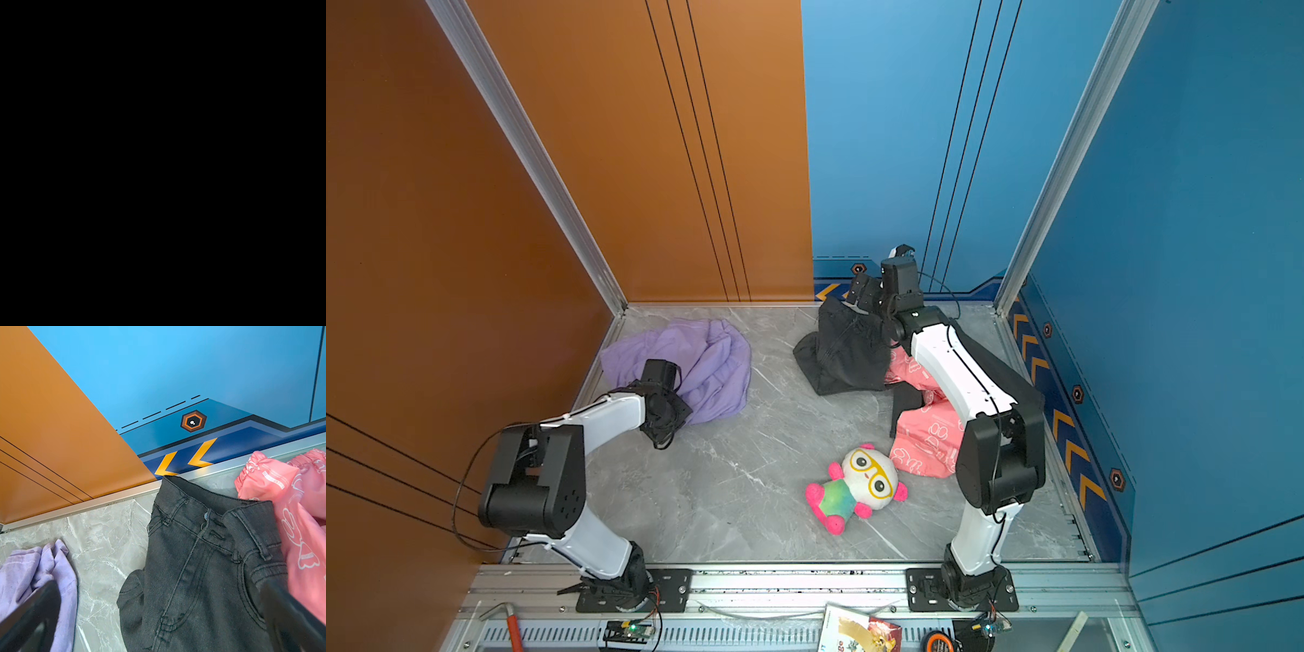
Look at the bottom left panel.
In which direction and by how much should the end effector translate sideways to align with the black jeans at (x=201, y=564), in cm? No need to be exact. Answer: That's 6 centimeters right.
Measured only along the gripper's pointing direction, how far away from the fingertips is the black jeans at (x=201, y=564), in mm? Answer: 154 millimeters.
